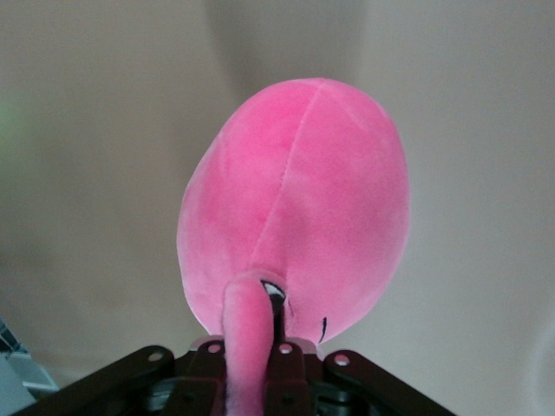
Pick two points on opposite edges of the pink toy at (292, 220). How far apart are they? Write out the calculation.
Actual span ≈ 15.1 cm
Edges: (195, 314), (392, 124)
Apparent span = √((392 - 195)² + (314 - 124)²) = 274 px
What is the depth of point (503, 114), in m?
0.341
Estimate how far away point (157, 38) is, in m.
0.370
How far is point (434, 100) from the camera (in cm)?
34.7
